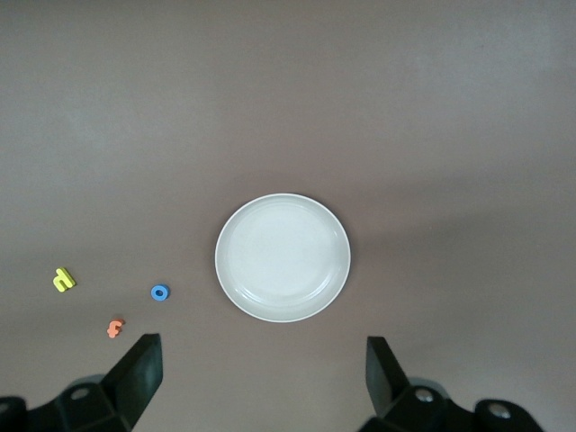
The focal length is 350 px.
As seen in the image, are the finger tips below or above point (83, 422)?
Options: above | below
above

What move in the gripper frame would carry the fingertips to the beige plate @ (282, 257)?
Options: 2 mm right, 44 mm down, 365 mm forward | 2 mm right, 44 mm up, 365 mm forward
2 mm right, 44 mm down, 365 mm forward

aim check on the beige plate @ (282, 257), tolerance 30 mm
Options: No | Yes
No

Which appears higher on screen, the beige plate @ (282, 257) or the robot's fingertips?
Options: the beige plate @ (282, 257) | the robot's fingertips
the beige plate @ (282, 257)

